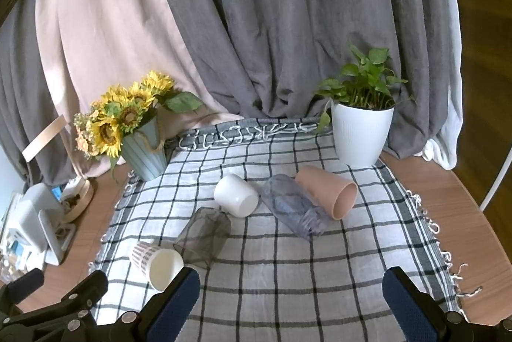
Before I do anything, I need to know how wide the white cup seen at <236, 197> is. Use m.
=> 0.084 meters
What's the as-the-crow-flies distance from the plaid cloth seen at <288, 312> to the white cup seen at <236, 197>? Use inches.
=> 8.4 inches
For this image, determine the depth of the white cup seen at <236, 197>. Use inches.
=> 15.6 inches
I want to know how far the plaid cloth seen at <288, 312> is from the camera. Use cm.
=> 30.0 centimeters
